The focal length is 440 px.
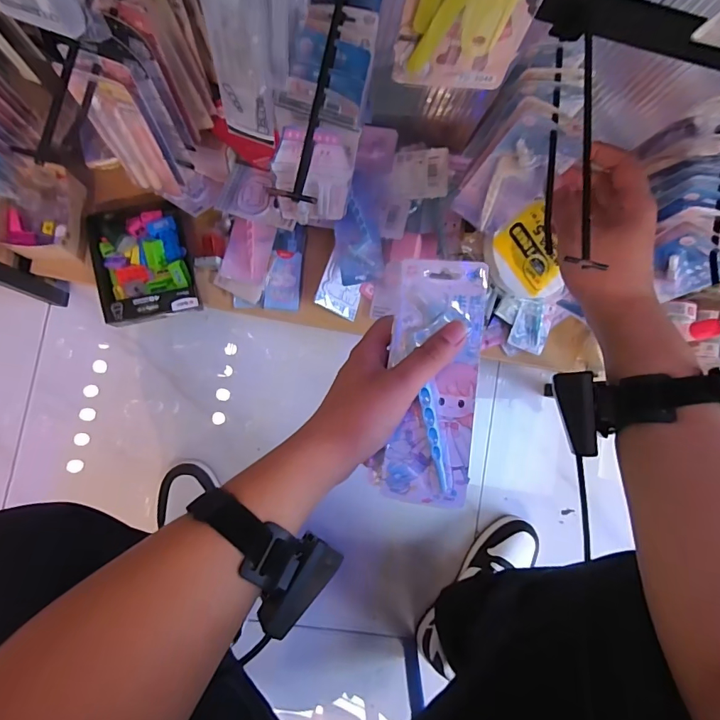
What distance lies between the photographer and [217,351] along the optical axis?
0.774 m

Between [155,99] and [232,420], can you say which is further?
[232,420]

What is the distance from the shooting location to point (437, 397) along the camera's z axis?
332 millimetres

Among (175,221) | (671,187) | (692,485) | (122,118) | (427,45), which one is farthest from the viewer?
(175,221)

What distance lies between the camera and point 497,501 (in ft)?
2.717

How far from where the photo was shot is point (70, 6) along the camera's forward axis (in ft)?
0.752

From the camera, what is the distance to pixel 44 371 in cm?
72.2

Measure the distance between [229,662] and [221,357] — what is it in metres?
0.524

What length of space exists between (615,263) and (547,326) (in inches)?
14.41

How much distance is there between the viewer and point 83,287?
0.751m

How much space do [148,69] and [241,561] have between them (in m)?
0.398

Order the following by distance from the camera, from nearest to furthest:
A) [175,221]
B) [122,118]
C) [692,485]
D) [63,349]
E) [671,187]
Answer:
[692,485] → [122,118] → [671,187] → [175,221] → [63,349]

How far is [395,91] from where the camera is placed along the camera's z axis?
64.1cm

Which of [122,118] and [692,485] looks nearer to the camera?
[692,485]

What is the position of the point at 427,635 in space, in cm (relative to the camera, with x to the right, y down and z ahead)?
(11.1, 45.6, 72.1)

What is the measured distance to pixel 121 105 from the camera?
1.191 ft

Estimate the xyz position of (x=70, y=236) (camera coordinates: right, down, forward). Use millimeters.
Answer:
(-387, -164, 583)

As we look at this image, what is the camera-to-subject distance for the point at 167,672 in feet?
0.725

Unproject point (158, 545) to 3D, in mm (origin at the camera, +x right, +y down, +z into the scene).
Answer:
(-119, 110, 255)

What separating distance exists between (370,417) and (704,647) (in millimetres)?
247

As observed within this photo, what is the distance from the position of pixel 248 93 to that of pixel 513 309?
54.3 cm

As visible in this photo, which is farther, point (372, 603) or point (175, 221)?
point (372, 603)

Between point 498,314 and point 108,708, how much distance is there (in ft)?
2.131
